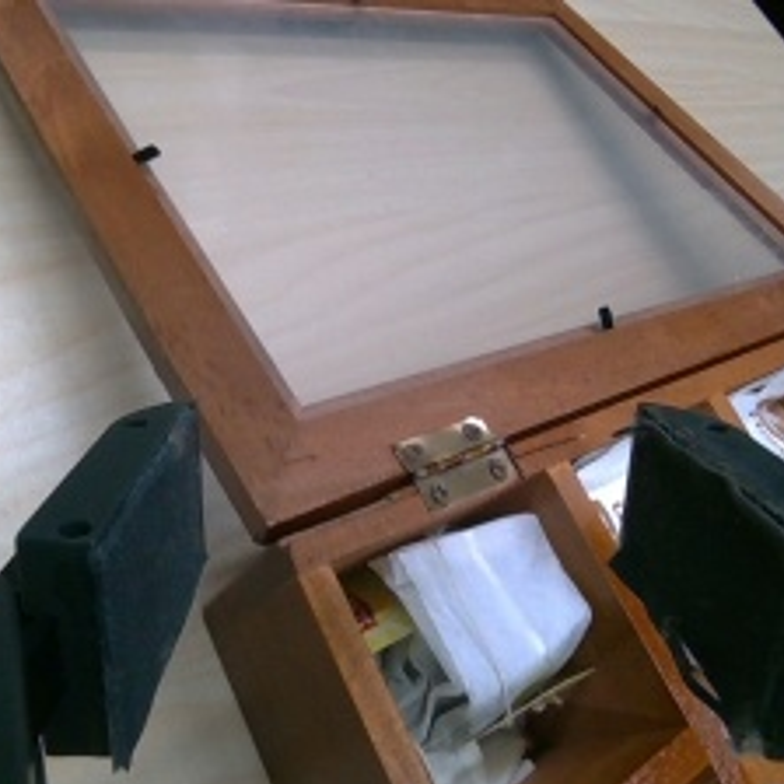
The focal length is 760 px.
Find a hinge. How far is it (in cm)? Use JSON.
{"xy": [453, 460], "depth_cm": 15.0}
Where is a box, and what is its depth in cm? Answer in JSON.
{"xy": [264, 131], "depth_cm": 24.3}
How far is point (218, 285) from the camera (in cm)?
16.4
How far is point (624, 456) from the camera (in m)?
0.19
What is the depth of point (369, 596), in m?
0.15
